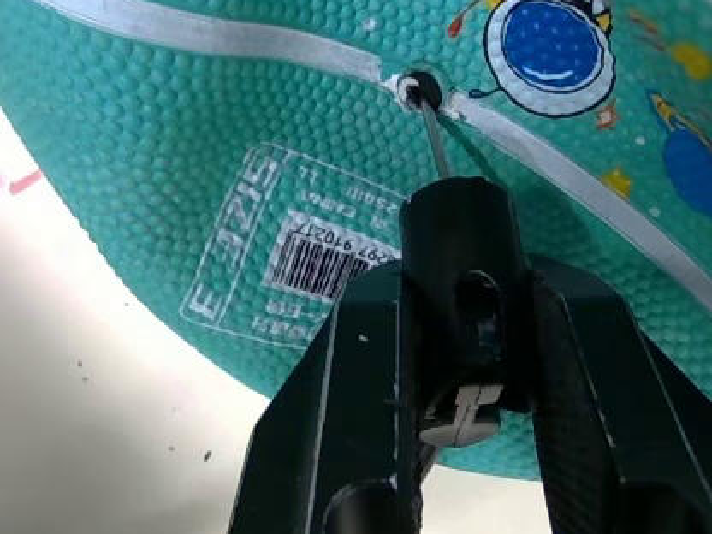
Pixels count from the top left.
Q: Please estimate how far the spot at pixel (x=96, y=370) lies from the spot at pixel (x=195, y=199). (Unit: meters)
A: Approximately 0.094 meters.
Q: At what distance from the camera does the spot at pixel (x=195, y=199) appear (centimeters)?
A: Approximately 10.5 centimeters.
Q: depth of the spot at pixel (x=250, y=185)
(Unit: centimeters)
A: Approximately 10.9 centimeters.
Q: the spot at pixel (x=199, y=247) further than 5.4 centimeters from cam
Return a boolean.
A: True
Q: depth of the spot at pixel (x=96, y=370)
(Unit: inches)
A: Approximately 7.1 inches.
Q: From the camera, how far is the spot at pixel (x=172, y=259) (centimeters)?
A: Approximately 10.8 centimeters.
